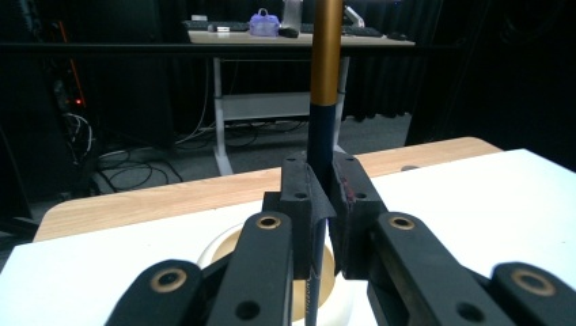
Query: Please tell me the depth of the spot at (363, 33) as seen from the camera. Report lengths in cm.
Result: 140 cm
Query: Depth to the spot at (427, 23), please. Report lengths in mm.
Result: 2216 mm
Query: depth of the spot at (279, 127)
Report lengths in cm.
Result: 222 cm
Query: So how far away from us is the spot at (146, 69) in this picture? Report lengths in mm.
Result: 1350 mm
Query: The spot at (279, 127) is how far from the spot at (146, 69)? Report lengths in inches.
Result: 42 in
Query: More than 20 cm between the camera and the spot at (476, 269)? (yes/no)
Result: yes
